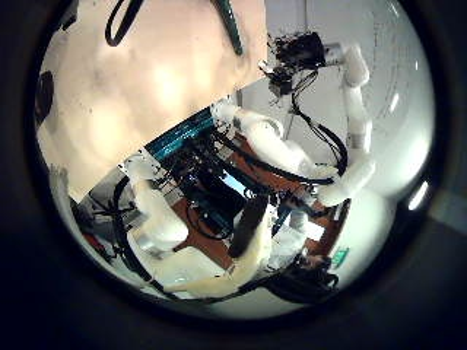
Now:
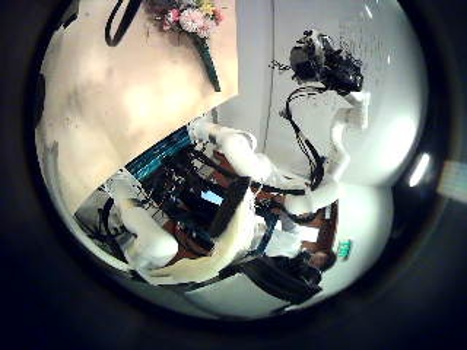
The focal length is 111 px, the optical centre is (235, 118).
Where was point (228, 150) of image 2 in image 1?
[252, 137]
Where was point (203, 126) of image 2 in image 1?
[227, 108]
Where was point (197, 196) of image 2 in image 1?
[215, 176]
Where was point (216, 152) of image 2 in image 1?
[238, 134]
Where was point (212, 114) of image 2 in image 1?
[237, 96]
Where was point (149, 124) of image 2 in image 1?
[170, 104]
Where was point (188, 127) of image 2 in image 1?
[212, 108]
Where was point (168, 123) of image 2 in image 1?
[191, 103]
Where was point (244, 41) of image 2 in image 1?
[273, 20]
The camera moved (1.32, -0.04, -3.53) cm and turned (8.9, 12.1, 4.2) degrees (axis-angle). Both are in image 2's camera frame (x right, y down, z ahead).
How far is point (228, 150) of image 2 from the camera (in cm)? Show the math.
Same point in image 1: (252, 137)
Lens distortion: small
With the camera's turn undone = (252, 137) rotated by (-8.9, -12.1, -4.2) degrees = (231, 155)
Parallax in y = 155 - 150 = 5 px, too small to triangulate
Estimated depth ≈ 34.7 cm
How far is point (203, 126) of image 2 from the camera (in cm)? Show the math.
Same point in image 1: (227, 108)
Lens distortion: small
With the camera's turn undone = (227, 108) rotated by (-8.9, -12.1, -4.2) degrees = (203, 127)
Parallax in y = 127 - 126 = 1 px, too small to triangulate
Estimated depth ≈ 52.0 cm
